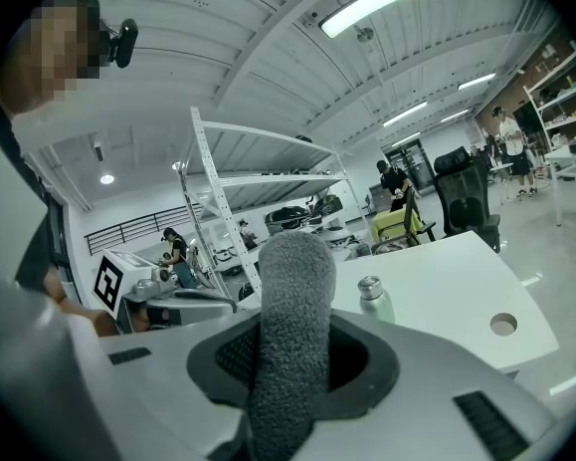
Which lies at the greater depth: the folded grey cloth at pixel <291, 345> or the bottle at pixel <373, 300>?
the bottle
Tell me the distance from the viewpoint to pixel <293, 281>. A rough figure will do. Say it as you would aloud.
seven centimetres
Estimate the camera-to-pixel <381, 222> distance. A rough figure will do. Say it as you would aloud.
two hundred thirteen centimetres
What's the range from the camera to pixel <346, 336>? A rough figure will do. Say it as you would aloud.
six centimetres
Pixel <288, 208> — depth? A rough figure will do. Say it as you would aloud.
one hundred thirty-eight centimetres
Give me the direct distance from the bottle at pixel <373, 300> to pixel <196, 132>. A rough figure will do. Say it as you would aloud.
one hundred seven centimetres
